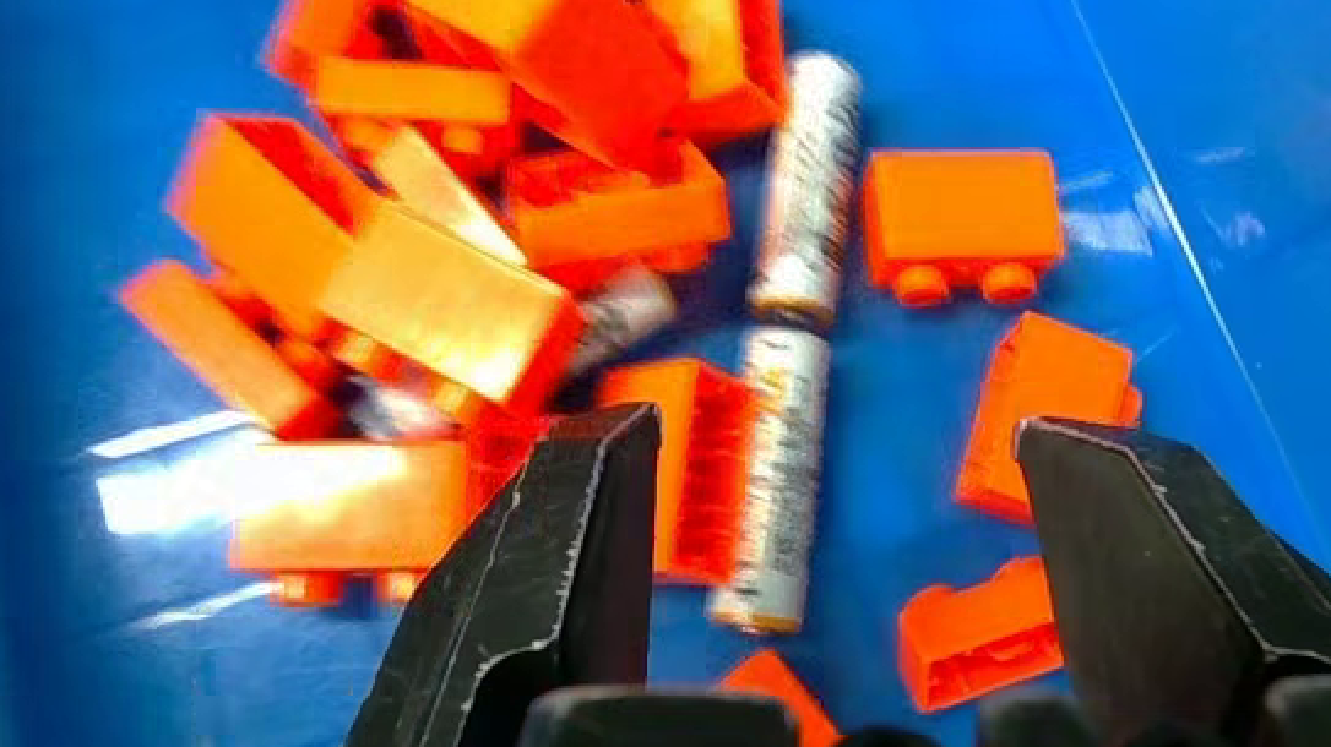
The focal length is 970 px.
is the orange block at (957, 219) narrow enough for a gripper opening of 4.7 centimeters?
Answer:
Yes.
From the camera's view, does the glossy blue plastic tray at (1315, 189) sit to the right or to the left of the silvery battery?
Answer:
Right.
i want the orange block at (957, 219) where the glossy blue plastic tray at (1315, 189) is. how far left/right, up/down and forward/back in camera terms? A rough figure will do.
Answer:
5 centimeters right, 0 centimeters up and 1 centimeter back.
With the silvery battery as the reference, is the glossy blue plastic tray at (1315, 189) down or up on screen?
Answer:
Up.
